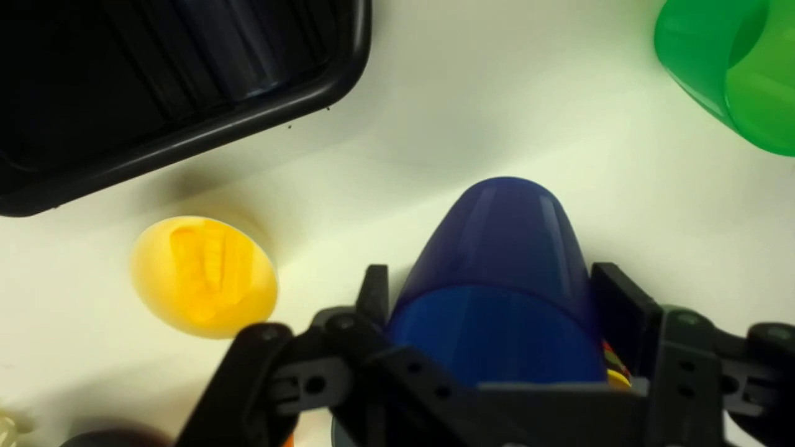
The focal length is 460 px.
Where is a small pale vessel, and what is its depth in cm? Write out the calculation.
Position in the image: (149, 267)
Edges: (135, 247), (274, 308)
Span in pixels = sqrt((274 - 135)**2 + (308 - 247)**2) = 152 px
Real span ~ 8.2 cm
Distance from the camera = focal length * real span / span in pixels = 460 * 8.2 / 152 = 24.8 cm
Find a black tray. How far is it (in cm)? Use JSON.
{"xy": [323, 93], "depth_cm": 21.0}
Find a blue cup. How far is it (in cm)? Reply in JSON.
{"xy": [504, 248], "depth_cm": 14.6}
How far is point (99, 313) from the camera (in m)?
0.31
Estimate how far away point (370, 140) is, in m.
0.25
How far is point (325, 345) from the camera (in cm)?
11.5
